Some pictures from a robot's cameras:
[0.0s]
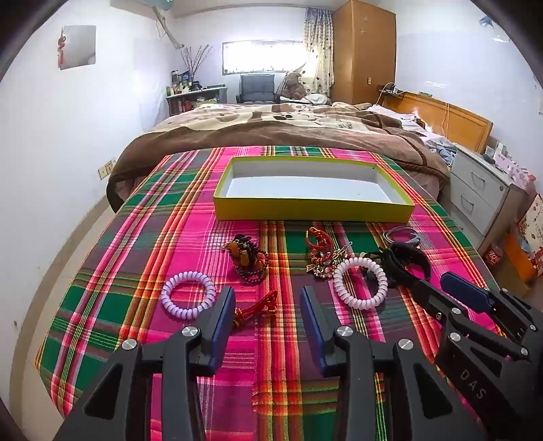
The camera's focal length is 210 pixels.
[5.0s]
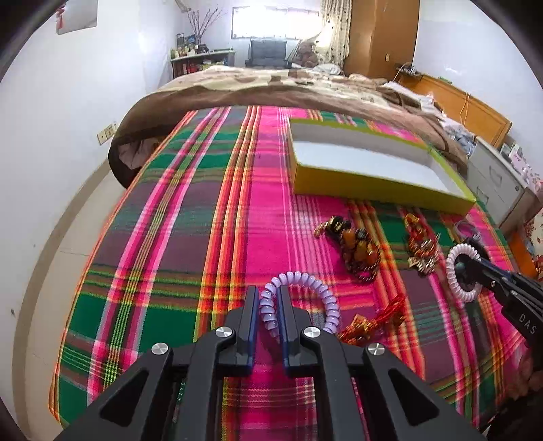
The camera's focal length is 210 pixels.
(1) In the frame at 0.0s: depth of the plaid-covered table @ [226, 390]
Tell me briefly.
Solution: I'd say 0.118 m.
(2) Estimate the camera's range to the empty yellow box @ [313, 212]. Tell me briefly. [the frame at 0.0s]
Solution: The depth is 0.256 m.
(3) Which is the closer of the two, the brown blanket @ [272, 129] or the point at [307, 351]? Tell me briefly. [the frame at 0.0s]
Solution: The point at [307, 351] is the nearer one.
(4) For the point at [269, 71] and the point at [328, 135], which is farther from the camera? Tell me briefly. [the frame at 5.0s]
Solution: It's the point at [269, 71].
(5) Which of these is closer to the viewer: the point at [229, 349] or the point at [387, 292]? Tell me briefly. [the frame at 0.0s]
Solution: It's the point at [229, 349].
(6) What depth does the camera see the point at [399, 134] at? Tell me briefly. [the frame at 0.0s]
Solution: That's 1.021 m.
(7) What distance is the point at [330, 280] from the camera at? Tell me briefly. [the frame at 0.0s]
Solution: The depth is 0.196 m.
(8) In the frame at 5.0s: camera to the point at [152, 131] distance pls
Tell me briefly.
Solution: It's roughly 0.617 m from the lens.
